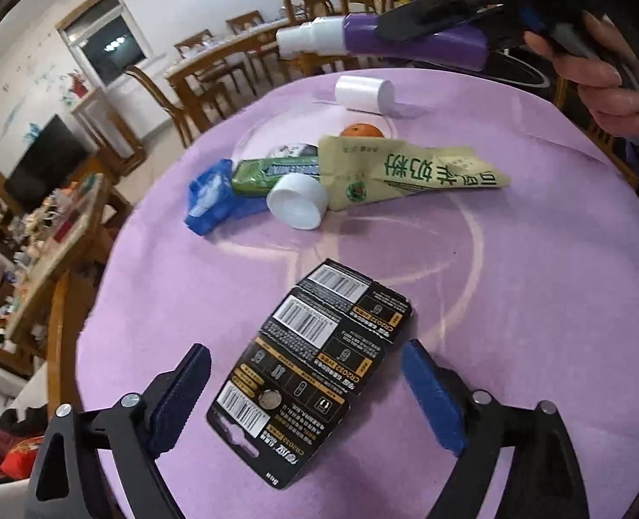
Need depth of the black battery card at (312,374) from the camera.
4.2 inches.
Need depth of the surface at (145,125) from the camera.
96.0 inches.
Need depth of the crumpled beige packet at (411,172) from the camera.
5.8 inches.
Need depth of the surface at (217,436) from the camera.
4.2 inches.
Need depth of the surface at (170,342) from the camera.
5.7 inches.
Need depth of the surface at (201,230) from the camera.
7.2 inches.
